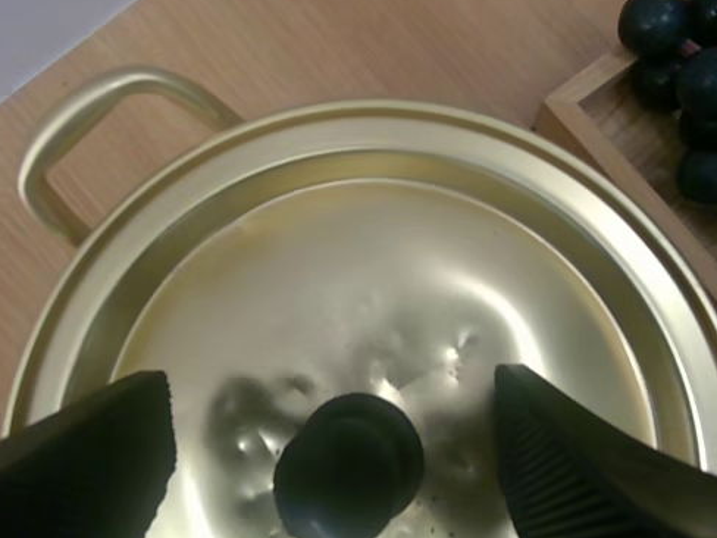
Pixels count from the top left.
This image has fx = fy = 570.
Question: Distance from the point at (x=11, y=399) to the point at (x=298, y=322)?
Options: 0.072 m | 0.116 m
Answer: 0.072 m

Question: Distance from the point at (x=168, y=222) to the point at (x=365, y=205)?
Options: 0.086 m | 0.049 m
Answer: 0.049 m

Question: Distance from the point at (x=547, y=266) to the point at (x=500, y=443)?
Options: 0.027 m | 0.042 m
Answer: 0.042 m

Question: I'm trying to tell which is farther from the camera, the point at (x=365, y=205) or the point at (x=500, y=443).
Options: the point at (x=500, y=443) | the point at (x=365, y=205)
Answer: the point at (x=365, y=205)

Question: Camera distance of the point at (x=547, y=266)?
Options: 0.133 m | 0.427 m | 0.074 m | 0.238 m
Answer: 0.133 m

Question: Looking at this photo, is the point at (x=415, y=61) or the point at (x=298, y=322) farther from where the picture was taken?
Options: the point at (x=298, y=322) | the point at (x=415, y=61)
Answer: the point at (x=415, y=61)

